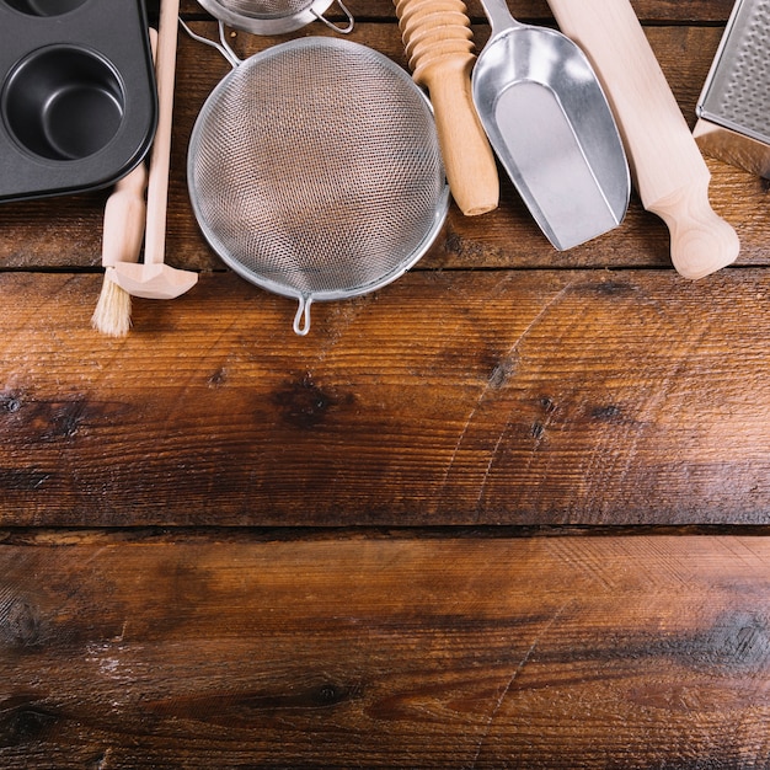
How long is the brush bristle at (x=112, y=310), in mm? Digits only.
40
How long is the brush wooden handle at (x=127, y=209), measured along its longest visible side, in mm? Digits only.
136
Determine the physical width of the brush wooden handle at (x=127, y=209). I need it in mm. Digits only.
23
